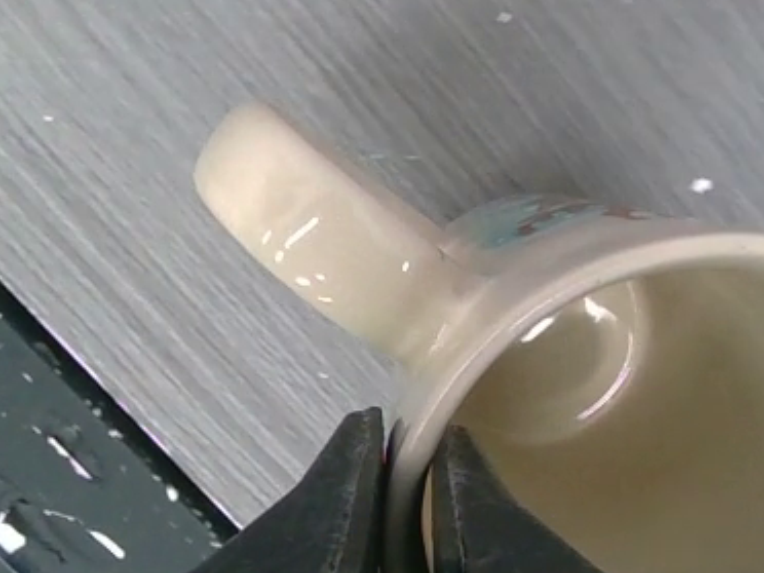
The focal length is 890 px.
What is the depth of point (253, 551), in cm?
8.7
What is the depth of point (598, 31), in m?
0.267
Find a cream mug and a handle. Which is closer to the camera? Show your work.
Cream mug: at (723, 399), depth ≈ 19.4 cm
Handle: at (344, 243), depth ≈ 13.6 cm
Comparison: 13.6 < 19.4
Answer: handle
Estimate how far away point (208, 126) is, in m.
0.270
